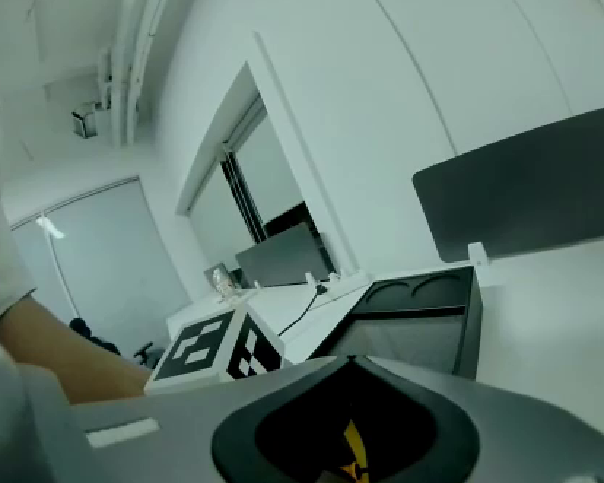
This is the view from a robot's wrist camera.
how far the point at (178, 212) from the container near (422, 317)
~2857 millimeters

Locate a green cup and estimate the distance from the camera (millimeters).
not in view

